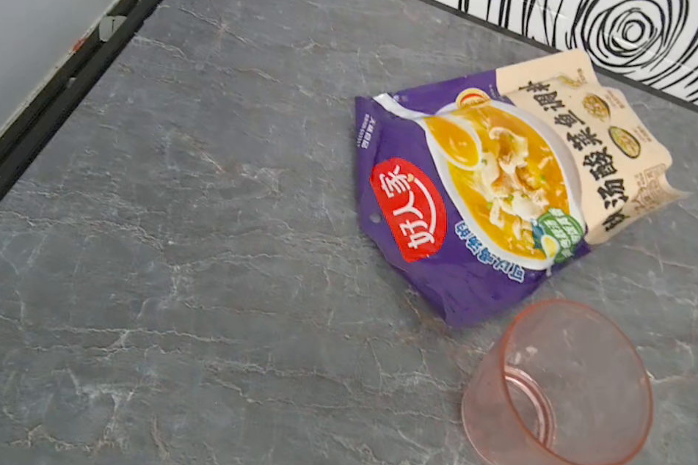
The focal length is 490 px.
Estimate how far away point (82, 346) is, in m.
0.261
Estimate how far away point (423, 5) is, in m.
0.444
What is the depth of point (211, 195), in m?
0.315
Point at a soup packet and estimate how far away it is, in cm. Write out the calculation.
Pixel: (511, 163)
Endpoints: (445, 81), (563, 264)
Size in the image = sqrt((563 - 445)^2 + (264 - 81)^2) = 218 px
Actual size: about 15.5 cm
Depth = focal length * actual size / size in the image = 490 * 15.5 / 218 = 34.8 cm
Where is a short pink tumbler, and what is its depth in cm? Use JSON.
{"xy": [555, 405], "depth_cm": 29.3}
